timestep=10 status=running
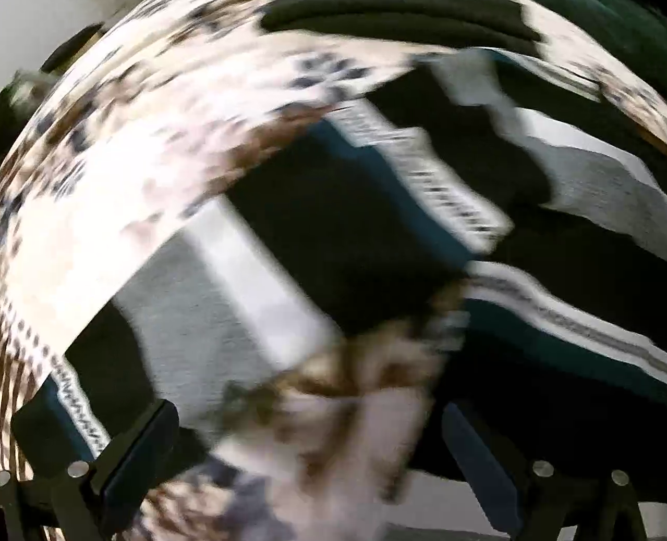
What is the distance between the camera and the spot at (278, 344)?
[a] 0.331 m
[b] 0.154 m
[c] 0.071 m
b
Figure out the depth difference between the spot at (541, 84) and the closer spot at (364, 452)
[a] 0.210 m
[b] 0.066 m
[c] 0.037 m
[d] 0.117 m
b
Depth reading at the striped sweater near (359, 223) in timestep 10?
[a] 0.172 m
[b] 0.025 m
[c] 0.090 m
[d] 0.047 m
a
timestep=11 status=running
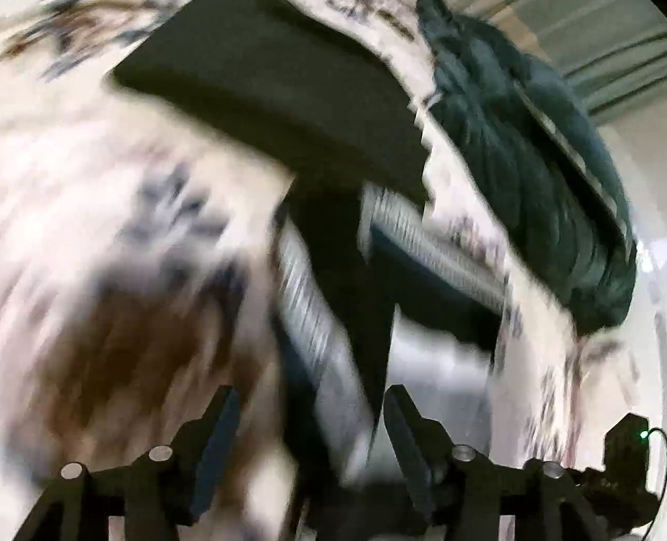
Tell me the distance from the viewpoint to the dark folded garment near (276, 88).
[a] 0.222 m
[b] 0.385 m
a
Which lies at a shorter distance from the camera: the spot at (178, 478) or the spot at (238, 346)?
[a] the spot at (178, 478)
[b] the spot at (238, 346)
a
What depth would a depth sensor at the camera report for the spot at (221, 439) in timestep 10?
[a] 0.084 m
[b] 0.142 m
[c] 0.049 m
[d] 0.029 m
b
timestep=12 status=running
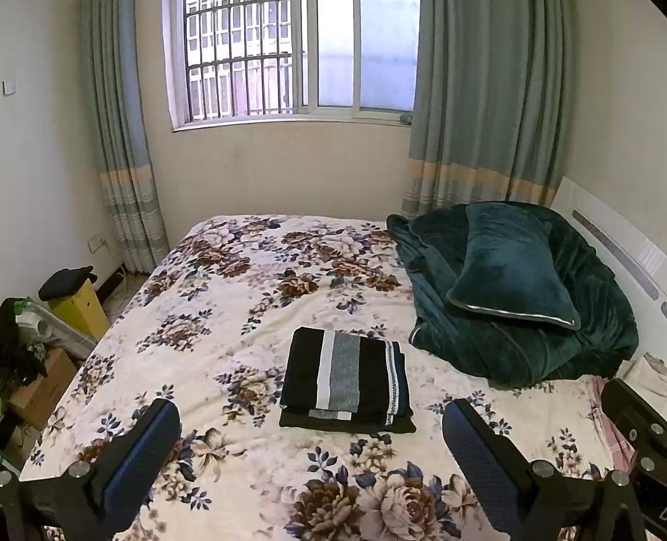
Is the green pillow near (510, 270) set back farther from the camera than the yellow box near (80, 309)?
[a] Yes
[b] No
b
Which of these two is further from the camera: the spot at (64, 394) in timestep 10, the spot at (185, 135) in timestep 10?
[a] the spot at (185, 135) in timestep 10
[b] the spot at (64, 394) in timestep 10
a
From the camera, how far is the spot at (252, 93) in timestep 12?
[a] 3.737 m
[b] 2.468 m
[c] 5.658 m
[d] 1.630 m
d
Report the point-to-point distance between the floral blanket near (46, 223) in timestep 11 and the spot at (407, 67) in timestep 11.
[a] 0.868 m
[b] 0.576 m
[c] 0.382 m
b
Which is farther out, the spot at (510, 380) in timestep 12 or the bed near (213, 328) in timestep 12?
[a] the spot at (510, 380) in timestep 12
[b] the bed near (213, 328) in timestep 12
b
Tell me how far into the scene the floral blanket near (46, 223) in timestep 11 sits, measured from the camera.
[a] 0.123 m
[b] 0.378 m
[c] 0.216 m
a
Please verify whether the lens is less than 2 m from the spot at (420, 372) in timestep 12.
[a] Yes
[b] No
a
